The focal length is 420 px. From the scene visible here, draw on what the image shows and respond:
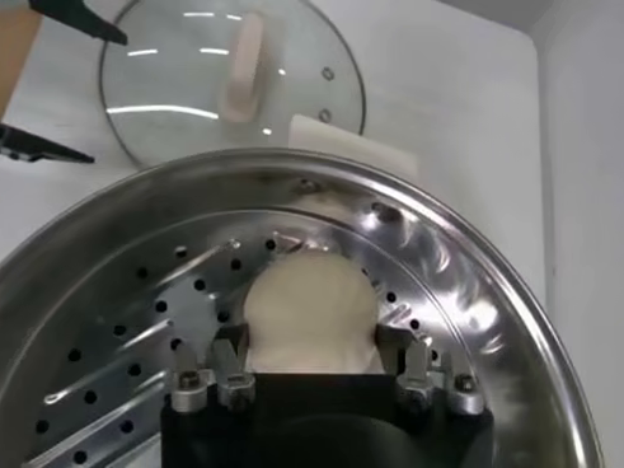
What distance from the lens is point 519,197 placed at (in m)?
0.508

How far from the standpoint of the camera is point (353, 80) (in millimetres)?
478

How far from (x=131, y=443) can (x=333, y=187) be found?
0.560 ft

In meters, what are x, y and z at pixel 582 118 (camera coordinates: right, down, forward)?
(0.319, -0.136, 0.503)

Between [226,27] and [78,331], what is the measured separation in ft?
1.204

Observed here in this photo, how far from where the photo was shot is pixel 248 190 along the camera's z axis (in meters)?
0.223

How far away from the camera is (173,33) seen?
1.429 feet

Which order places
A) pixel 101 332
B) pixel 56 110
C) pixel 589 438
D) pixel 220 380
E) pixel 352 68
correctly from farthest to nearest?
pixel 352 68, pixel 56 110, pixel 101 332, pixel 589 438, pixel 220 380

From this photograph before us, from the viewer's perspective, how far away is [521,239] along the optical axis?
0.494 m

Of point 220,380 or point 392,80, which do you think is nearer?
point 220,380

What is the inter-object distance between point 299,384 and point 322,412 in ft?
0.057

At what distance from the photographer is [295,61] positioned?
46.6 centimetres

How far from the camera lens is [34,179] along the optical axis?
36.7cm

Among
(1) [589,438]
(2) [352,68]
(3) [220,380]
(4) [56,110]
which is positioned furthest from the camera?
(2) [352,68]

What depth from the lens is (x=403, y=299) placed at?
26.3 centimetres

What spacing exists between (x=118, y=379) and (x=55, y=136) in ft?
0.898

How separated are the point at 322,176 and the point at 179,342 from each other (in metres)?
0.125

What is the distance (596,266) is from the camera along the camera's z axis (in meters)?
0.446

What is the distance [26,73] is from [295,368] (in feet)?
1.272

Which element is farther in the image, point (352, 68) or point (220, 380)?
point (352, 68)

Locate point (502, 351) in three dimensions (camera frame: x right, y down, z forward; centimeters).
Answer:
(10.0, 6.2, 22.3)

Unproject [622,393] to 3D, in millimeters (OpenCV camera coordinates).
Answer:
(288, 149, 397)

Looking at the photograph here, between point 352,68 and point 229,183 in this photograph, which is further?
point 352,68
